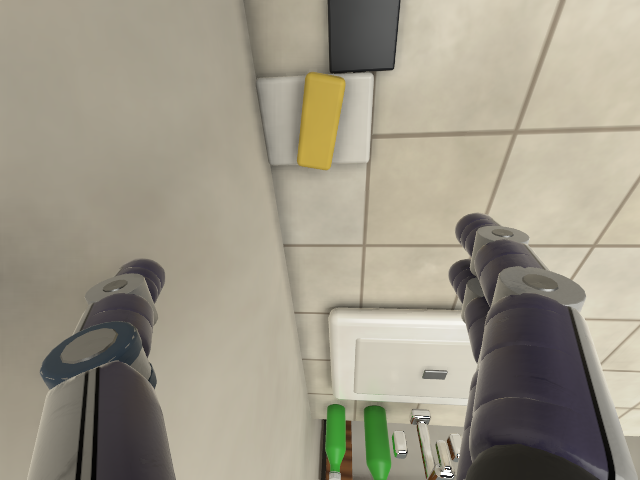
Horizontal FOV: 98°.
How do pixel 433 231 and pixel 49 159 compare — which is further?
pixel 433 231

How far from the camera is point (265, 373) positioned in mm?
453

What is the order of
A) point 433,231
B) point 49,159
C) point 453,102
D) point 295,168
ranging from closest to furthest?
1. point 49,159
2. point 453,102
3. point 295,168
4. point 433,231

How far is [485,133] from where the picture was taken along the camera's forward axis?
428mm

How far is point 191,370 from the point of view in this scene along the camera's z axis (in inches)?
9.17

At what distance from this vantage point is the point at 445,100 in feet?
1.329

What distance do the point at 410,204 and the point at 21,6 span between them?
492 mm

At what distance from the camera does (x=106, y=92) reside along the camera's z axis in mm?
150

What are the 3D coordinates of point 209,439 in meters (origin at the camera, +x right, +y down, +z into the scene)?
(-0.105, 0.190, 0.264)

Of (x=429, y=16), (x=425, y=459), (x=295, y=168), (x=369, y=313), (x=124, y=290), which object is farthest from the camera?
(x=425, y=459)

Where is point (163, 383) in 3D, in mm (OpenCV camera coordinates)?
(-111, 102, 197)

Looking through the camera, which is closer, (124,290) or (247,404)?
(124,290)

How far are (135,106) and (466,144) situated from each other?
444 mm

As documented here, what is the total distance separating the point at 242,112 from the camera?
1.151 ft

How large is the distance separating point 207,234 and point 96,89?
138 millimetres

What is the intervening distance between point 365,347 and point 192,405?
0.526 m

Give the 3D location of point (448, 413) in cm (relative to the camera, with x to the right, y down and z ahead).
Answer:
(46.2, 62.4, 99.7)

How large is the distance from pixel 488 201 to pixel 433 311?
0.941 feet

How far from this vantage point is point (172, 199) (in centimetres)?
20.7

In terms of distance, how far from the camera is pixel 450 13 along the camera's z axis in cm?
34.7

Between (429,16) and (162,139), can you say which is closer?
(162,139)

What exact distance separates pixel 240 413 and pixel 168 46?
0.384 m

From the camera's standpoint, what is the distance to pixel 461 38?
361 mm
